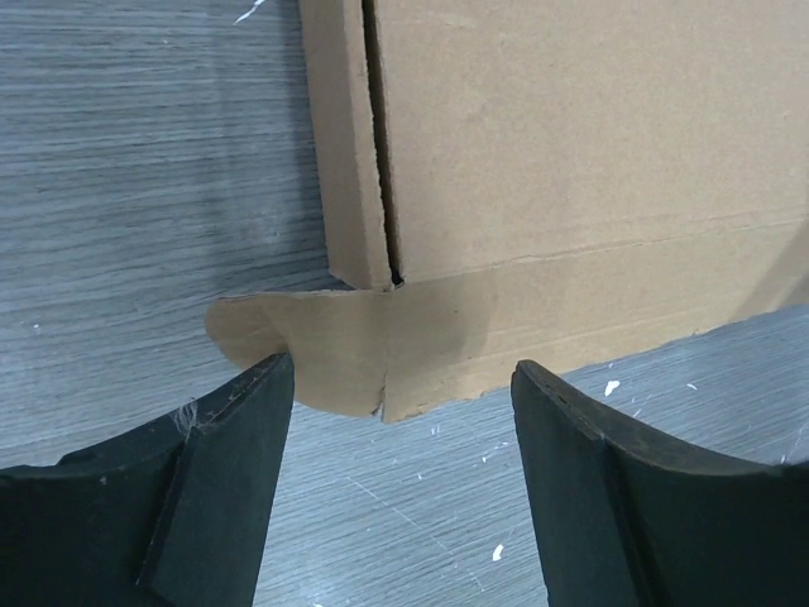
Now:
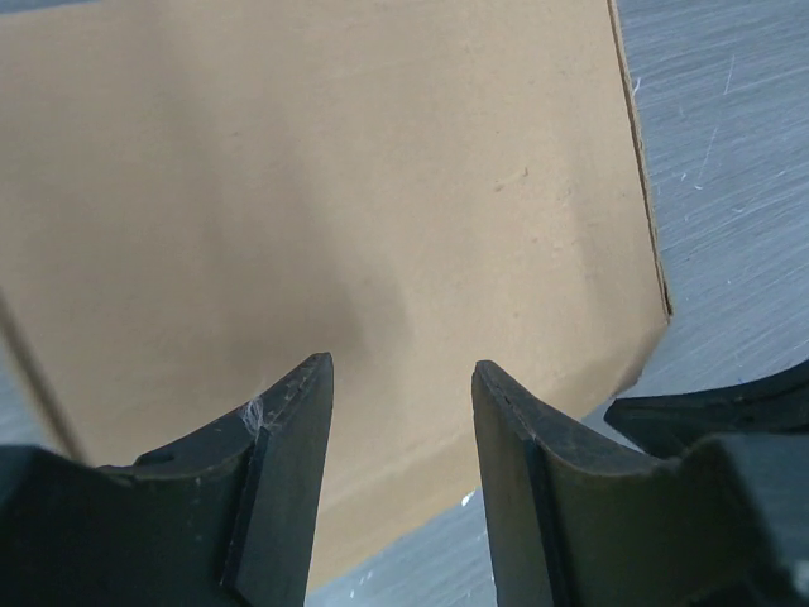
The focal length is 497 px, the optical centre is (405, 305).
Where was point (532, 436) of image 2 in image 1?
on the gripper
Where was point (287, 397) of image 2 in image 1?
on the gripper
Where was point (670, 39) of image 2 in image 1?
out of view
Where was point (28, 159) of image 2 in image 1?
out of view
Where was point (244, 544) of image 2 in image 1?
on the gripper
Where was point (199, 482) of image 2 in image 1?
on the gripper
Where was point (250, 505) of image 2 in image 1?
on the gripper
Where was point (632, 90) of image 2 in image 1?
out of view
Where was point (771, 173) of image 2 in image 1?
out of view
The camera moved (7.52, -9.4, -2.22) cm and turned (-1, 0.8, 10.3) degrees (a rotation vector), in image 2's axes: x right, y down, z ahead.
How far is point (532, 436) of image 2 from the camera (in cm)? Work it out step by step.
Match in image 1: it moves with the camera, so can't triangulate
Depth ~ 8.6 cm
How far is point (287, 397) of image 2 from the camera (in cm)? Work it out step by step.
Match in image 1: it moves with the camera, so can't triangulate
Depth ~ 10.8 cm
